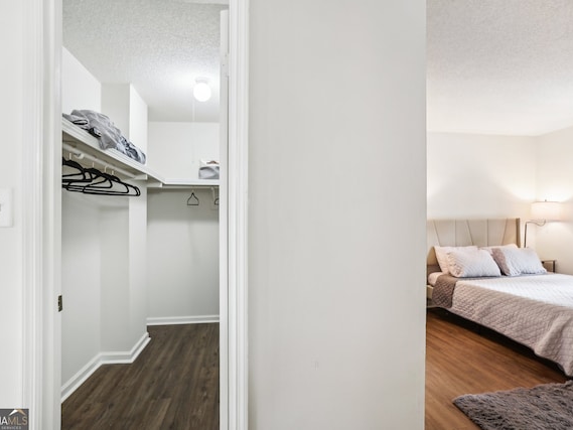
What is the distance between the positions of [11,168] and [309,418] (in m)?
1.37

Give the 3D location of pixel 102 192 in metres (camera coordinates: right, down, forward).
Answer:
(-1.35, -0.16, 2.19)

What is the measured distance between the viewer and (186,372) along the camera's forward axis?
248 cm

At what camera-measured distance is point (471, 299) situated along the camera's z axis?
336 centimetres

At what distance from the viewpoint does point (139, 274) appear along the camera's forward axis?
292 cm

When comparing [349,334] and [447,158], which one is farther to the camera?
[447,158]

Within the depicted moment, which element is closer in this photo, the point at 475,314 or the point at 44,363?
the point at 44,363

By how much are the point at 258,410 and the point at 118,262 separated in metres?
2.10

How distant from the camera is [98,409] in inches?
77.4

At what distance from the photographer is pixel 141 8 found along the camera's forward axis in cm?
178

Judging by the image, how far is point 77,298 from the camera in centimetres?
229

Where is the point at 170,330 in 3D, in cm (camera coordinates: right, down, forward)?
(-134, 134, 348)

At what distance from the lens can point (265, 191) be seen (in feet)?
3.66

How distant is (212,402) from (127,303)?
1.20m

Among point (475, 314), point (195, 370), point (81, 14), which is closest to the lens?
point (81, 14)

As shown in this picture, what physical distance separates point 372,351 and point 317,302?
29cm

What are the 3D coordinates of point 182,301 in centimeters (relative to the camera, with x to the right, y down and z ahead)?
(-130, 109, 377)

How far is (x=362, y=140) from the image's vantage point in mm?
1168

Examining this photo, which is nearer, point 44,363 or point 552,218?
point 44,363

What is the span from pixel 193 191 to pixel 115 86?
137 centimetres

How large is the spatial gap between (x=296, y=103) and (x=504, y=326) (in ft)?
10.3

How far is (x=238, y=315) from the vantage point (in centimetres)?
106

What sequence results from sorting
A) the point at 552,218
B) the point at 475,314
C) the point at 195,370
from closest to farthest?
the point at 195,370
the point at 475,314
the point at 552,218
